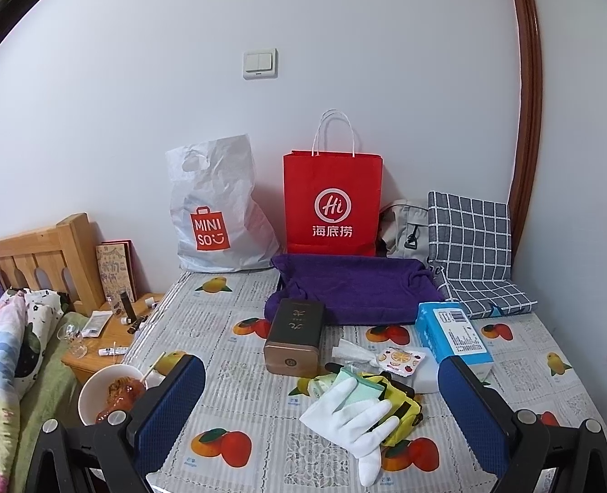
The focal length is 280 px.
Input: Between the point at column 421, row 366 and the point at column 355, row 80, what's the distance, in centimetres? Round it. Number only.
Output: 67
Input: Could you tell me how far apart the point at column 554, row 215 and the point at column 297, row 157 really are, in centimetres? Round it. Number only.
Output: 73
Input: Kindly provide the distance between the point at column 206, row 283 and the point at column 475, row 268. Use centimetres. Round it. Number only.
Output: 66
Input: distance from camera to the point at column 554, row 215, in centimetres? Round it. Number only.
Output: 56
Input: what is distance of the point at column 297, row 157 to the camera
Use centimetres. Round it. Number only.
Output: 61
Input: Compute the depth of the point at column 439, row 292 in camera coordinates. Use centimetres. Round it. Number only.
Output: 54
Input: From this vantage point, how far off is the point at column 355, row 80, in centimetres? Round it. Number only.
Output: 63
